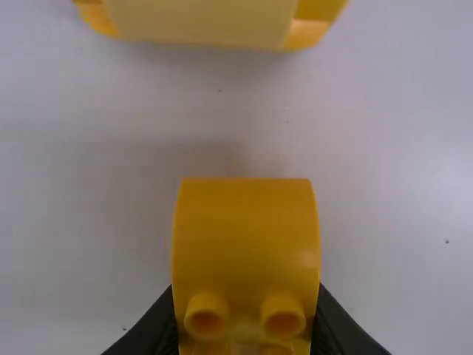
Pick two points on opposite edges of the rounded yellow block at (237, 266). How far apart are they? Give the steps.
Real span ≈ 3.4 cm
Opposite edges: (171, 266), (320, 266)
Span in pixels = 320 − 171 = 149 px
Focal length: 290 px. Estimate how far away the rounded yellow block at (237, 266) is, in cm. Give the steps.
Depth = focal length × real span ÷ span in pixels = 290 × 3.4 ÷ 149 = 6.6 cm
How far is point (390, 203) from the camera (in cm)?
9.6
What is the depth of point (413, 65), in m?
0.083
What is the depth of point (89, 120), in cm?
8.4
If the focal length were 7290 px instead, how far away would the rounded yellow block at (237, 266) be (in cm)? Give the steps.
Depth = focal length × real span ÷ span in pixels = 7290 × 3.4 ÷ 149 = 166.3 cm
